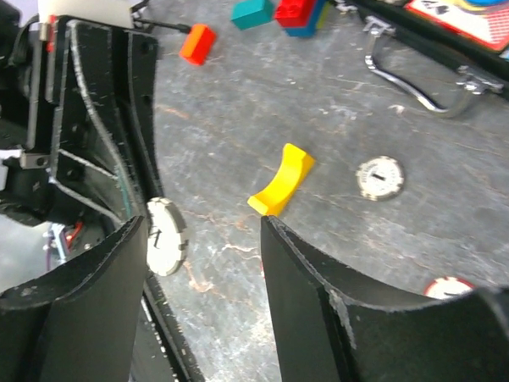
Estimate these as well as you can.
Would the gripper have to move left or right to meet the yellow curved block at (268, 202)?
Right
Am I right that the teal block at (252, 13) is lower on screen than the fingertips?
No
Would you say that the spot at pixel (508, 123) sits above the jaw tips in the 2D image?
Yes
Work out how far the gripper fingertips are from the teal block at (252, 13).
39.4 cm
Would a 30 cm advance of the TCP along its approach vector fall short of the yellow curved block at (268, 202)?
No
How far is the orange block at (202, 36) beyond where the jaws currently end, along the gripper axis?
40.4 cm
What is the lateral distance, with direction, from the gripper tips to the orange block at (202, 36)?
0.6 cm to the left
